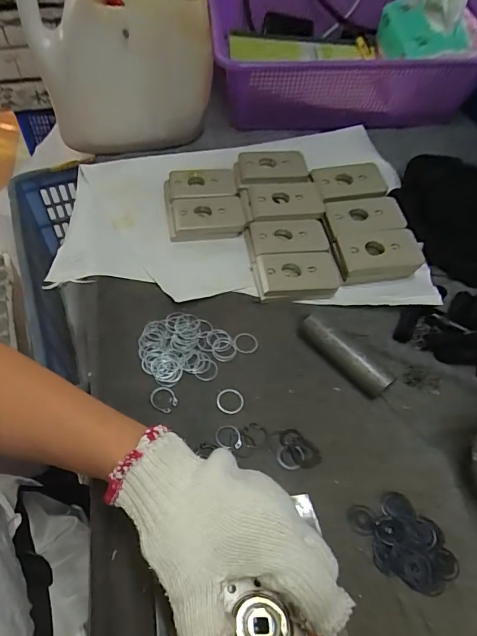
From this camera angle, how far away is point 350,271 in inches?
17.14

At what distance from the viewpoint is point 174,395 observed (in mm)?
347

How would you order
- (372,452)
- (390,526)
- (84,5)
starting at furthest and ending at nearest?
(84,5)
(372,452)
(390,526)

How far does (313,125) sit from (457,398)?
410 millimetres

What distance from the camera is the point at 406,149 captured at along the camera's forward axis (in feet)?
2.05

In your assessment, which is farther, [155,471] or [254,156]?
[254,156]

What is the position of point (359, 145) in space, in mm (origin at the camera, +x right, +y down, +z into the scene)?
(146, -205, 603)

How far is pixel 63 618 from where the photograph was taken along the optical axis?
26.2 cm

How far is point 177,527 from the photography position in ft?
0.64

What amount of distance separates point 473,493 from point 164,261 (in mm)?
353

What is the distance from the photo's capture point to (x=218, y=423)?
13.21 inches

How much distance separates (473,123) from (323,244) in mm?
309

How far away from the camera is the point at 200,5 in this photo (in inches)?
19.47

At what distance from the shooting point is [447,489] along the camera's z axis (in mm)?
322

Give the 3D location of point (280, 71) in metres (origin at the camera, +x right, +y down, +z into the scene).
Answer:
(0.039, -0.266, 0.540)

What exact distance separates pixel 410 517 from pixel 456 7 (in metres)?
0.58

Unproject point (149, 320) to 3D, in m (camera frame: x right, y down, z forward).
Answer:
(-0.089, 0.007, 0.395)

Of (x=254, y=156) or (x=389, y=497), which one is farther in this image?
(x=254, y=156)

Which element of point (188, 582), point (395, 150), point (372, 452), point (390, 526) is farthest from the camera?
point (395, 150)

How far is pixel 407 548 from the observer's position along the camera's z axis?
286 millimetres

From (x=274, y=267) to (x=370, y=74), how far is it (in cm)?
28.5

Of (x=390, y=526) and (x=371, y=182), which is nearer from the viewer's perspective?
(x=390, y=526)

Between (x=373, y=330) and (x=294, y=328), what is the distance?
3.14 inches
